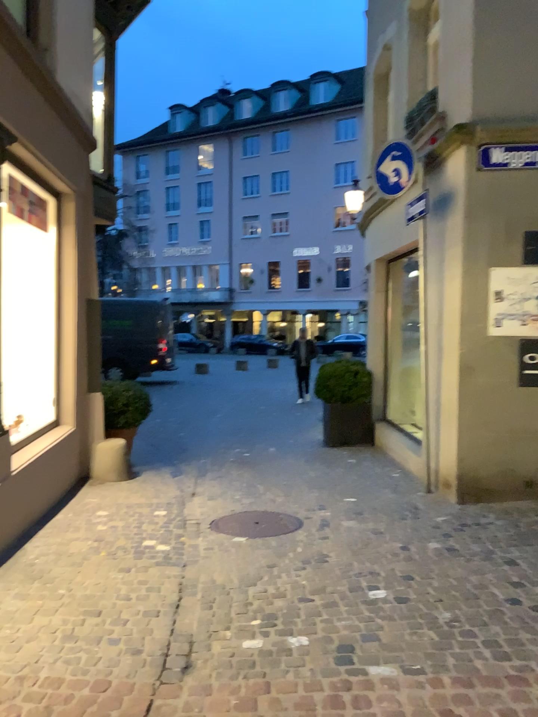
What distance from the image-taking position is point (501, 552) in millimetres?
3770

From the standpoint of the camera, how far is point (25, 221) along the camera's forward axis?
464 cm

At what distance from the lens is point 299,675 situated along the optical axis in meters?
2.43

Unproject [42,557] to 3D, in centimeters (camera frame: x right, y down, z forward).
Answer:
(-145, 132, 379)

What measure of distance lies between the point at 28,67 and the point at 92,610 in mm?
3427

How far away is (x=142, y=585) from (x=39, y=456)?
1.64 m

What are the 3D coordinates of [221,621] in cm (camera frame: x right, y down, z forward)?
(-23, 134, 293)

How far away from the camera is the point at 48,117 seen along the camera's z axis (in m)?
4.60

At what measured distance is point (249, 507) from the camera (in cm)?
497

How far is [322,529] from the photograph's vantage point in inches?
171

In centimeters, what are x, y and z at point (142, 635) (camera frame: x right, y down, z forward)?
(-59, 134, 278)

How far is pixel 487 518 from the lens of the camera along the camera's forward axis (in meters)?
4.48

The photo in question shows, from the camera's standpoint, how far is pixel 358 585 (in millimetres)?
3293

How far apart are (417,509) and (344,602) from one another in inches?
72.0

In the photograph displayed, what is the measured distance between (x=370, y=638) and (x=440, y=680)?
404 millimetres

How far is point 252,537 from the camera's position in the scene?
4223 mm
